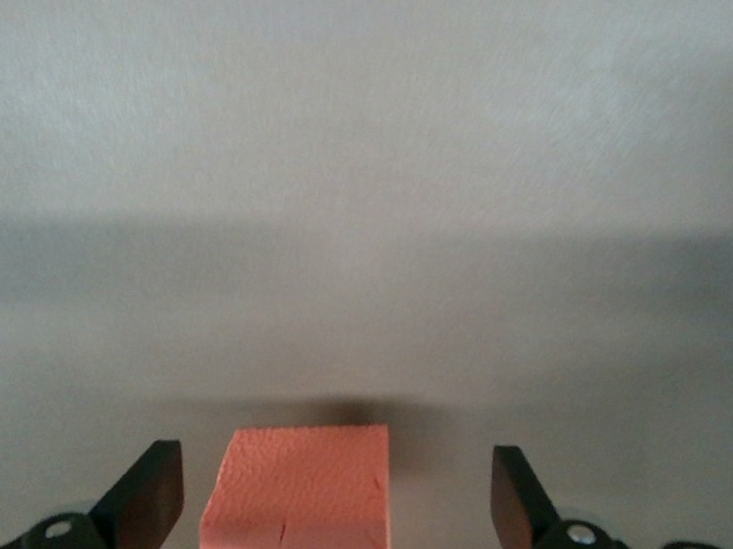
Estimate the distance from the camera to the orange block at pixel x=295, y=512. Answer in a sentence.
In camera coordinates, the orange block at pixel x=295, y=512 has a depth of 5.9 in.
Distance from camera to the point at x=142, y=358 minus distance to the point at x=113, y=522: what is it? Answer in a sentence.
Along the optical axis, the point at x=142, y=358 is offset behind the point at x=113, y=522 by 3.3 in.
distance camera the point at x=488, y=406
Answer in a sentence.
The distance from the camera to the point at x=488, y=406 is 8.0 in.
